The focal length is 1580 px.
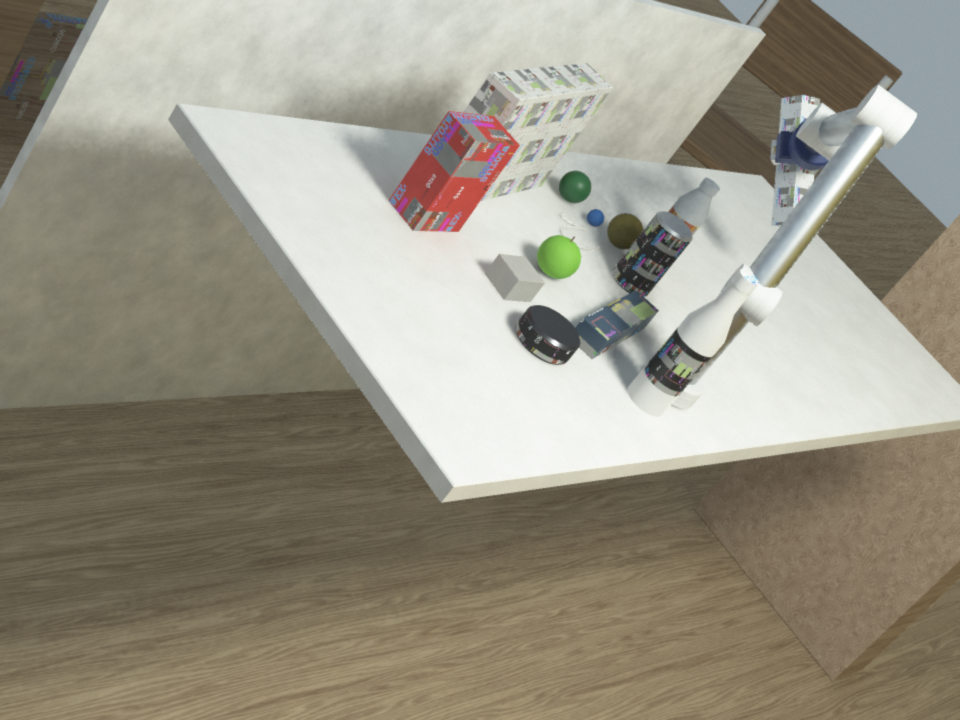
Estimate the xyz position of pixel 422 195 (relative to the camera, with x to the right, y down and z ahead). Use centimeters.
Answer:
(-7.7, -22.0, 211.2)

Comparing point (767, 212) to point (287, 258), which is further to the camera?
point (767, 212)

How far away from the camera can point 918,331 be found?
130.07 inches

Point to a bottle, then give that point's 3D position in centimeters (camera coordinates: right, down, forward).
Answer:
[689, 348], at (27.4, -1.5, 206.1)

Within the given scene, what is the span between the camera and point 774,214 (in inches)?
100.49

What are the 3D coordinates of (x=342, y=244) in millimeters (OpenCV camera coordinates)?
(-174, -146, 1993)

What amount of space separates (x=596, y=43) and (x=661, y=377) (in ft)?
3.092

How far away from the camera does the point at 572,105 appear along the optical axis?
2.307 m

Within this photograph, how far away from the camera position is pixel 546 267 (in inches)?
87.95

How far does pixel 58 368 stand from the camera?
8.632 feet

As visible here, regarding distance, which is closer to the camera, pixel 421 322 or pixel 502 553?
pixel 421 322

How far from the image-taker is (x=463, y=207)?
2159mm

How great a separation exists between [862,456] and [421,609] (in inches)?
43.41

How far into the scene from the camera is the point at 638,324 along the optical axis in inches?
87.93

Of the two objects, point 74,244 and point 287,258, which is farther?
point 74,244

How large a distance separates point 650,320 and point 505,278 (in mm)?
278

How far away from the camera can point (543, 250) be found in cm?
223.4

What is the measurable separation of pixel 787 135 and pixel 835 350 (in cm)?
45.1
